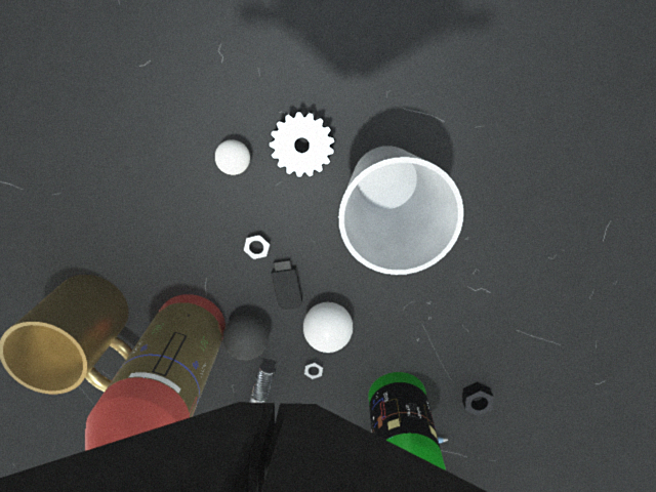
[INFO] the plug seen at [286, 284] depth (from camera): 41.2 cm.
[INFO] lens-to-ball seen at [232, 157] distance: 35.4 cm.
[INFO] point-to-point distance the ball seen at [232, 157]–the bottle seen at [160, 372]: 16.1 cm.
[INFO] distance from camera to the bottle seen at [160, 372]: 32.9 cm.
